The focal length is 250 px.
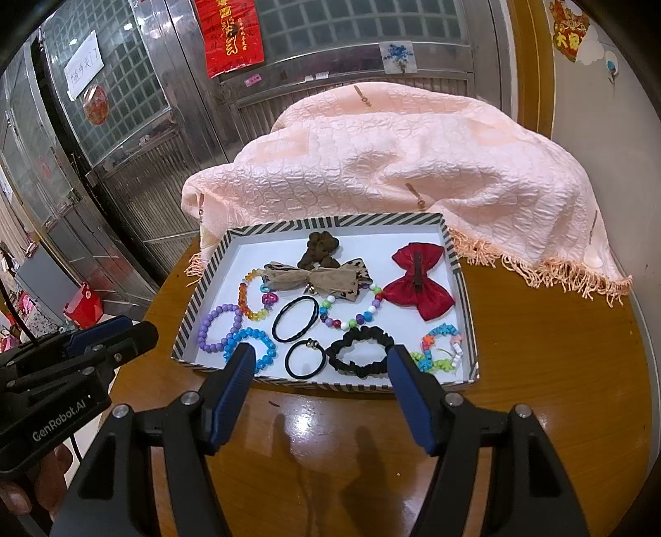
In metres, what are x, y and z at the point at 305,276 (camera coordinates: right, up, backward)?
(-0.017, 0.006, -0.307)

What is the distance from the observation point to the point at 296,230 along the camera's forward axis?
1.230 feet

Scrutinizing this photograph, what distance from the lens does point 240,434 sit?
0.222m

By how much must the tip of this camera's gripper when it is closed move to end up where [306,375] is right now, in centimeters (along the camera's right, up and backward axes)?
(-1.4, -6.0, -12.0)

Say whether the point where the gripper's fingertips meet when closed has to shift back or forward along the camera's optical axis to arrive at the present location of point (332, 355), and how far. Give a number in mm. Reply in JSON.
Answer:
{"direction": "forward", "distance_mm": 115}

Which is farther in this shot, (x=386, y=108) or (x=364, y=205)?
(x=386, y=108)

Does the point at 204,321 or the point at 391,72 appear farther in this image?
the point at 391,72

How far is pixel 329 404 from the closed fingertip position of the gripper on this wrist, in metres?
0.131

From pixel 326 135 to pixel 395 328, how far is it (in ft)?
1.139

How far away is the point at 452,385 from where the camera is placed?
0.184 metres

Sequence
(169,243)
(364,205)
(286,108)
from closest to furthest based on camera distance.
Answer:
(364,205) < (286,108) < (169,243)

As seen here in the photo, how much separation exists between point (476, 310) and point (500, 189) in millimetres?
154

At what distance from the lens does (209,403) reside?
0.070 m

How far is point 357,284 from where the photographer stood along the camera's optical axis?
0.288 metres

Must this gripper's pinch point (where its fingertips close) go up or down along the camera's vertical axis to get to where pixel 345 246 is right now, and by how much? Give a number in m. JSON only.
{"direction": "up", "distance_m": 0.086}

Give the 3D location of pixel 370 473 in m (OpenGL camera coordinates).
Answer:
(0.045, -0.171, -0.175)

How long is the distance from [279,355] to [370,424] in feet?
0.408

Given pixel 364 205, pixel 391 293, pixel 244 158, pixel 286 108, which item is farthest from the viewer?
pixel 286 108

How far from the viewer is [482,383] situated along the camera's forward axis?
0.658 feet

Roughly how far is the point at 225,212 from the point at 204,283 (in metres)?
0.139

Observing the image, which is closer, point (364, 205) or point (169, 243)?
point (364, 205)

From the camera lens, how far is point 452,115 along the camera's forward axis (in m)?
0.316

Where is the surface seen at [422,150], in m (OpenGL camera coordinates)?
(0.156, 0.199, -0.325)

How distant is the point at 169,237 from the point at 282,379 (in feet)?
3.639

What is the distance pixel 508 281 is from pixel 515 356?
10.7 cm

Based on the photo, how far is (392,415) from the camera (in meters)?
0.207

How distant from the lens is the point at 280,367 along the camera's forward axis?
26.3cm
